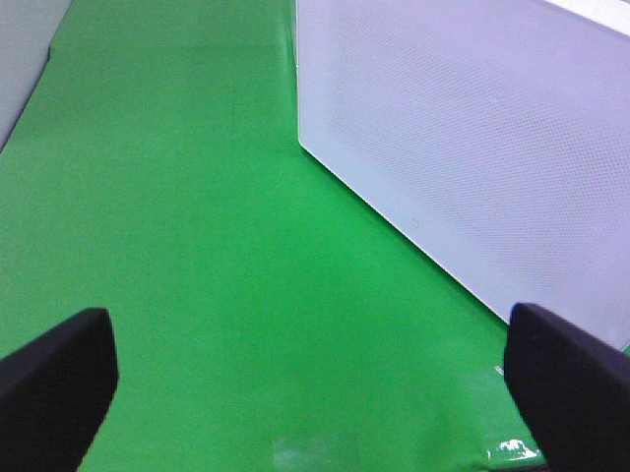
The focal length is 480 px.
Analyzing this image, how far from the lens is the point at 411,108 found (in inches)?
14.61

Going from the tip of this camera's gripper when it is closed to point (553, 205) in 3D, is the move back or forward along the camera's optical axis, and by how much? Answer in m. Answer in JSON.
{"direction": "forward", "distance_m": 0.181}

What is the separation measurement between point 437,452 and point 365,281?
14.7cm

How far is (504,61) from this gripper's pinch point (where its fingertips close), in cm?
23.3

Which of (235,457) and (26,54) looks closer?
(235,457)

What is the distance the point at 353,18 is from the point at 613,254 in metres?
0.248

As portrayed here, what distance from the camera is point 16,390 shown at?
0.082m

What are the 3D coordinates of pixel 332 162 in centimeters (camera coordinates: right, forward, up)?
(2.0, 51.3, 5.5)

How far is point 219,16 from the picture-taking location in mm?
789

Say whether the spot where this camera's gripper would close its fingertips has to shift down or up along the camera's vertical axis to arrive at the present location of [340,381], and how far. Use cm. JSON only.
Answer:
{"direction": "down", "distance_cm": 9.5}

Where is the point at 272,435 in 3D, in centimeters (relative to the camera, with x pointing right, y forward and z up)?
(-2.9, 34.5, -15.6)

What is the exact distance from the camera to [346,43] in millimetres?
405

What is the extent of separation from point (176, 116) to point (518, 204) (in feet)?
1.412

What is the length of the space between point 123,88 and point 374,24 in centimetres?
41.2

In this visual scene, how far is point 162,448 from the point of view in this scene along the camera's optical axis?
0.340 meters

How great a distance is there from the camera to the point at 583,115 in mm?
260

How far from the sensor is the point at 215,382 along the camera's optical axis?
0.372 m

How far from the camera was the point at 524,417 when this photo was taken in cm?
11.5

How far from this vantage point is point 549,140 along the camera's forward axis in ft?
0.931

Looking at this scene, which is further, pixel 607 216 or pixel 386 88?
pixel 386 88

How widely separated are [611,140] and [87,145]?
0.524m

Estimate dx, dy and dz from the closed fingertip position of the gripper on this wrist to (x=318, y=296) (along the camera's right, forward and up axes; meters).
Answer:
(0.005, 0.303, -0.040)

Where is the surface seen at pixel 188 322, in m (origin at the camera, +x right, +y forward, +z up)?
(-0.104, 0.408, -0.090)

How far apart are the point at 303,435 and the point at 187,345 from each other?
117 mm

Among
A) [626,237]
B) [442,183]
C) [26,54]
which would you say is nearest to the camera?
[626,237]

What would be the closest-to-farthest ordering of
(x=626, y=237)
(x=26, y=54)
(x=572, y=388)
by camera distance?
1. (x=572, y=388)
2. (x=626, y=237)
3. (x=26, y=54)
